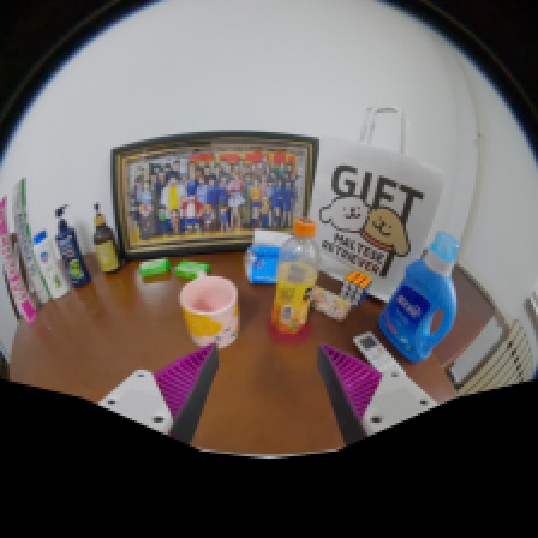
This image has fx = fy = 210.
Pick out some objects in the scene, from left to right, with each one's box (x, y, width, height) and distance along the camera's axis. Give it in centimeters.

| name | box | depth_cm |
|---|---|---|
| brown pump bottle | [94, 204, 26, 70] | 42.6 |
| framed group photo | [113, 132, 206, 127] | 53.8 |
| green small packet | [139, 259, 32, 17] | 49.3 |
| green small packet | [175, 259, 34, 20] | 49.8 |
| pink mug | [178, 271, 62, 77] | 38.2 |
| blue tissue pack | [245, 245, 36, 38] | 49.0 |
| orange drink bottle | [269, 219, 53, 124] | 27.7 |
| white gift bag | [310, 106, 134, 194] | 41.2 |
| rubik's cube | [341, 271, 31, 34] | 44.1 |
| white remote control | [353, 331, 53, 44] | 33.8 |
| blue detergent bottle | [379, 231, 80, 132] | 28.5 |

